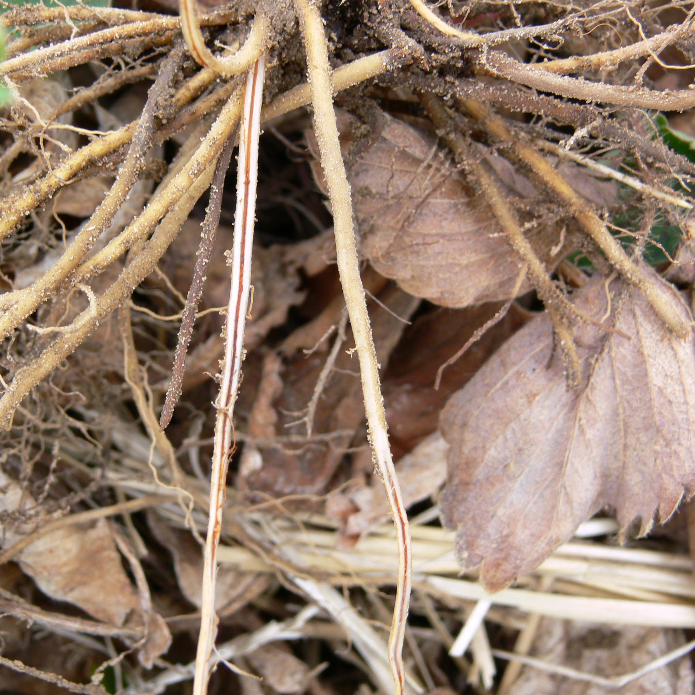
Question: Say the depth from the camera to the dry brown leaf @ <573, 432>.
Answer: 125mm

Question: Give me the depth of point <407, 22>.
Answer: 110mm

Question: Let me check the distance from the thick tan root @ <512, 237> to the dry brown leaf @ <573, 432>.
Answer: 33mm

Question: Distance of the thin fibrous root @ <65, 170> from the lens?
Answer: 106mm

